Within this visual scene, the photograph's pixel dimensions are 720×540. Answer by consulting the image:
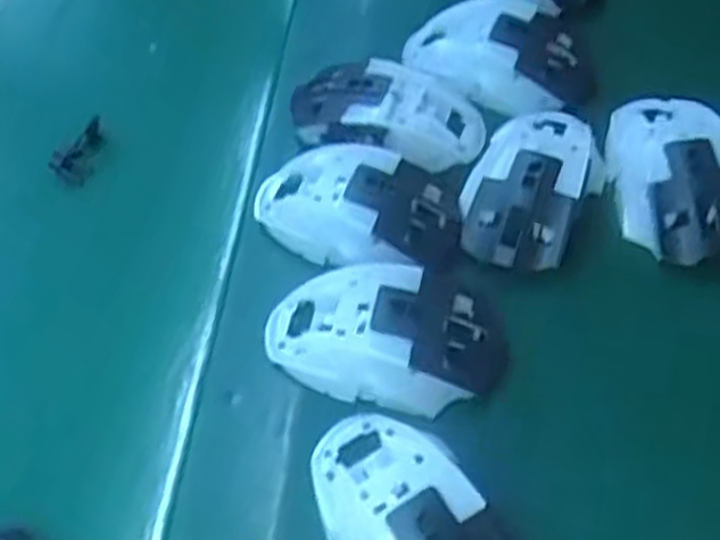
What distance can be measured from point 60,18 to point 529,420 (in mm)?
547

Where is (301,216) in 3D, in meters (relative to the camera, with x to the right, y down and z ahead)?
(-0.032, -0.029, 0.469)

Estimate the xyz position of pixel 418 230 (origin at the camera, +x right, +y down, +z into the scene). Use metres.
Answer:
(0.031, -0.021, 0.458)

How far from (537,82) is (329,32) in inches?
8.60

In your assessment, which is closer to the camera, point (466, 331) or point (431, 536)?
point (431, 536)

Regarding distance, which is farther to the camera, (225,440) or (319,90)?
(319,90)

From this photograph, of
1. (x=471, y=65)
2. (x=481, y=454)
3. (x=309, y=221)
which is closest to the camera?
(x=481, y=454)

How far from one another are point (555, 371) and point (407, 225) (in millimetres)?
107

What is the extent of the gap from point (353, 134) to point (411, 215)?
0.071m

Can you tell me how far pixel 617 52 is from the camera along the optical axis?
62.0 cm

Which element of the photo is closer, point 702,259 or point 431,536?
point 431,536

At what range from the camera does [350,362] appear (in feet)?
1.345

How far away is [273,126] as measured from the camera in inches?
21.49

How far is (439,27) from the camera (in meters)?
0.542

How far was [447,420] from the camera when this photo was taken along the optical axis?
0.416 meters

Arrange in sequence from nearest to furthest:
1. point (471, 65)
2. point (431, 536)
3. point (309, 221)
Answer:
point (431, 536) → point (309, 221) → point (471, 65)

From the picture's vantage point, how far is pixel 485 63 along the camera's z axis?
0.512m

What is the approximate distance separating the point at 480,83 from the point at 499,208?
0.103 meters

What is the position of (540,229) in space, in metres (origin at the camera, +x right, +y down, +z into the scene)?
(0.095, -0.022, 0.448)

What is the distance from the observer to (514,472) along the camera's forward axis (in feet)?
1.342

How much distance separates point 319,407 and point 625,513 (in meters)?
0.153

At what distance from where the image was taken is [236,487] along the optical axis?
424mm

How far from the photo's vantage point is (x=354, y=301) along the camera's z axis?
0.425 metres
